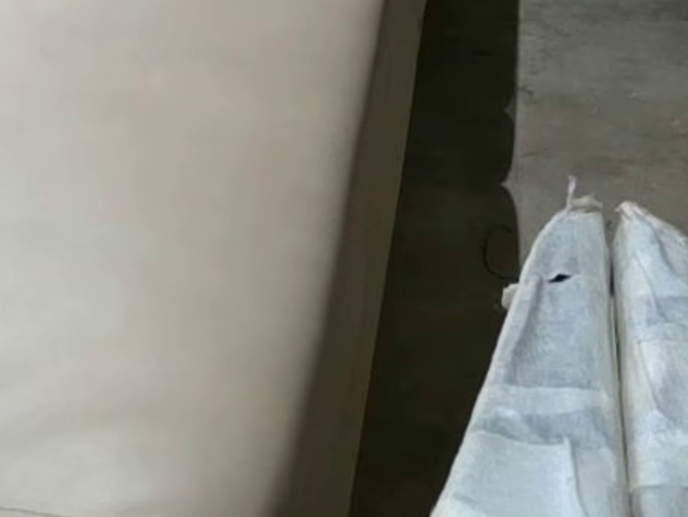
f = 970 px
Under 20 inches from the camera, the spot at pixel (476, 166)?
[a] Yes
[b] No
b
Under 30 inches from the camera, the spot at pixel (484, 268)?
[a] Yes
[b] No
b
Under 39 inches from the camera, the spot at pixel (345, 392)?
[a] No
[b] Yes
b
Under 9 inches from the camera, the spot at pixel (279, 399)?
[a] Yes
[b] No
b
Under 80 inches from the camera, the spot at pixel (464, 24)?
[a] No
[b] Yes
b
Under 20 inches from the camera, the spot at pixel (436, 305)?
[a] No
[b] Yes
a
